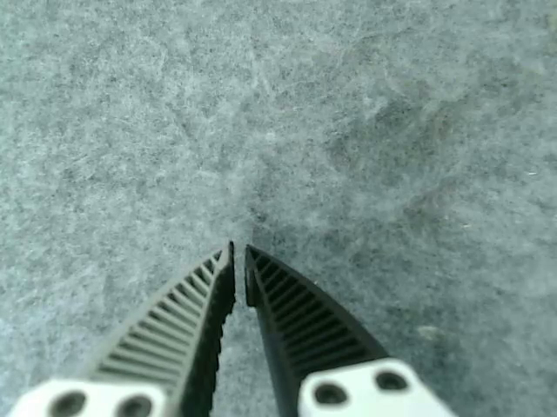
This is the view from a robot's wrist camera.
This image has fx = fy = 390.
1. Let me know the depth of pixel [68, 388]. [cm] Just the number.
7.3
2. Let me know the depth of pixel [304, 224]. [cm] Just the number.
15.3
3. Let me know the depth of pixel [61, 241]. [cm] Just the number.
15.5
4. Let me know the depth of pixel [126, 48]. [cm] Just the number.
17.9
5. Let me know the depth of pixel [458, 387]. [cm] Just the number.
13.7
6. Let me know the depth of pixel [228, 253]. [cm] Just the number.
12.8
